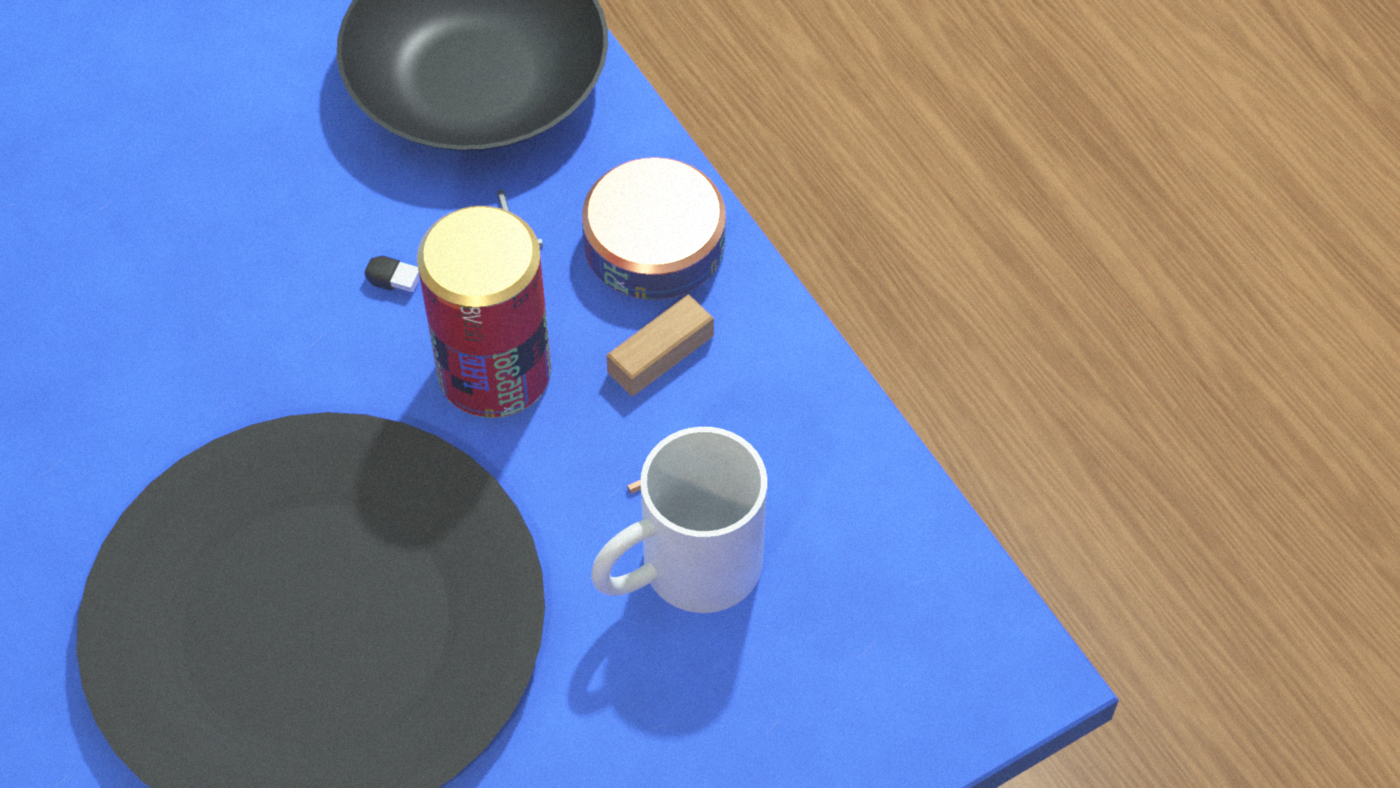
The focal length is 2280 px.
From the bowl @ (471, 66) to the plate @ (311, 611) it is 0.39m.
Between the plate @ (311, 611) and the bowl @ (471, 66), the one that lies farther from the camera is the bowl.
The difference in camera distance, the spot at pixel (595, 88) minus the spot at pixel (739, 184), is -0.82m.
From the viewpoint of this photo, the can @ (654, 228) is 1.33m away.
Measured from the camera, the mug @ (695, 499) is 1.26m away.
